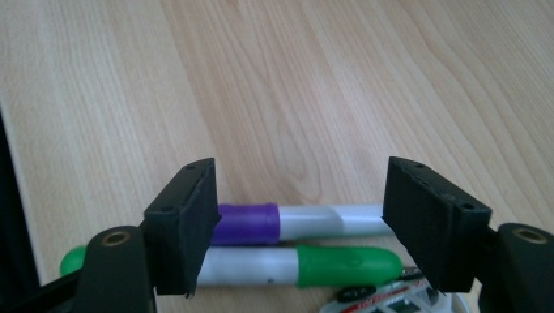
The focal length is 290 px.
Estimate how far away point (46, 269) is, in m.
0.113
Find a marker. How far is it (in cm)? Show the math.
Position in the image: (255, 224)
Edges: (301, 207), (302, 238)
Apparent span = sqrt((302 - 301)^2 + (238 - 207)^2) = 31 px
True span: about 1.3 cm
Distance = focal length * true span / apparent span = 290 * 1.3 / 31 = 12.2 cm
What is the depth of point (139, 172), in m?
0.129
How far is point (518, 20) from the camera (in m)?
0.197
